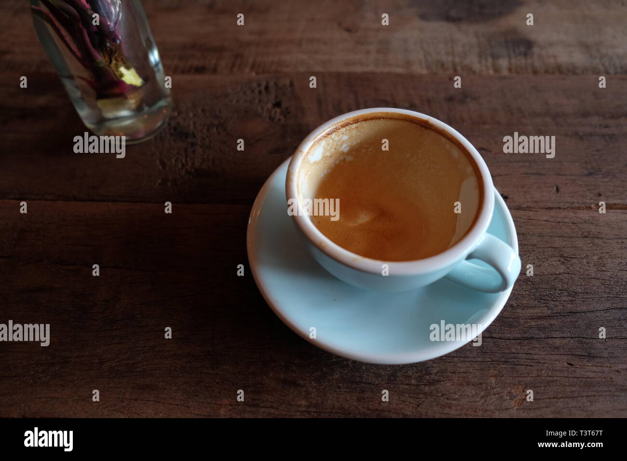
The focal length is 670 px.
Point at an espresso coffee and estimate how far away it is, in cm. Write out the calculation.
Location: (392, 186)
Edge pixels: (302, 164), (479, 209)
Apparent size = sqrt((479 - 302)^2 + (209 - 164)^2) = 183 px
Physical size ≈ 9.9 cm
Depth = focal length * physical size / apparent size = 670 * 9.9 / 183 = 36.2 cm
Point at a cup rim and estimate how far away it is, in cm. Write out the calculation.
Location: (377, 263)
Edge pixels: (285, 188), (488, 222)
Apparent size = sqrt((488 - 285)^2 + (222 - 188)^2) = 206 px
Physical size ≈ 9.5 cm
Depth = focal length * physical size / apparent size = 670 * 9.5 / 206 = 30.9 cm
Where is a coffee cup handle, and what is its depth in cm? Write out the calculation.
Location: (485, 275)
Edge pixels: (449, 279), (518, 256)
Apparent size = sqrt((518 - 449)^2 + (279 - 256)^2) = 73 px
Physical size ≈ 3.4 cm
Depth = focal length * physical size / apparent size = 670 * 3.4 / 73 = 31.2 cm
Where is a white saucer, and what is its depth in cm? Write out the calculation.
Location: (353, 305)
Edge pixels: (248, 258), (483, 328)
Apparent size = sqrt((483 - 248)^2 + (328 - 258)^2) = 245 px
Physical size ≈ 12.3 cm
Depth = focal length * physical size / apparent size = 670 * 12.3 / 245 = 33.6 cm
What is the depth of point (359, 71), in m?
0.47
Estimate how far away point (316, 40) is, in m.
0.50
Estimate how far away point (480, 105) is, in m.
0.45
